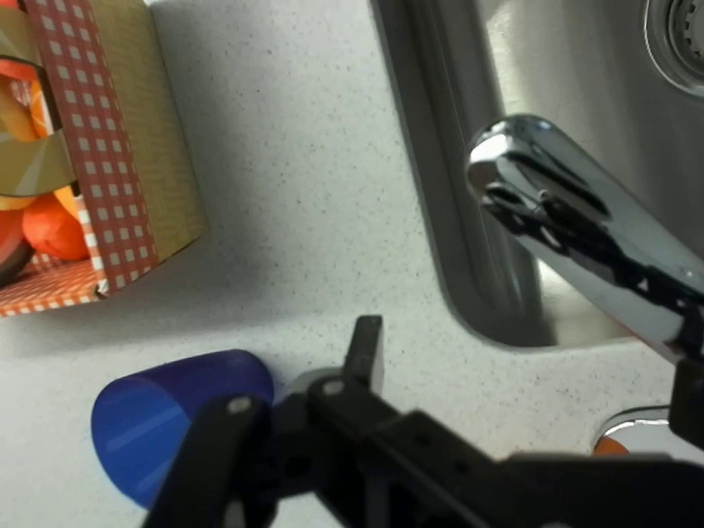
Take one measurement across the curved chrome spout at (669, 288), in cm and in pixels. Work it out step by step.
True size ≈ 2.3 cm
Edge pixels: (633, 331), (697, 257)
Size in pixels = √((697 - 633)² + (331 - 257)²) = 98 px
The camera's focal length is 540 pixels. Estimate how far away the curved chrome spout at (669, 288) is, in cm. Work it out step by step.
Depth = focal length · true size / size in pixels = 540 · 2.3 / 98 = 12.7 cm
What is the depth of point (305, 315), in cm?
32.8
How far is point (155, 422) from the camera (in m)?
0.328
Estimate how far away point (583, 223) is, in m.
0.124
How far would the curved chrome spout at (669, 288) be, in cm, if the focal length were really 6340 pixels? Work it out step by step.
Depth = focal length · true size / size in pixels = 6340 · 2.3 / 98 = 148.8 cm
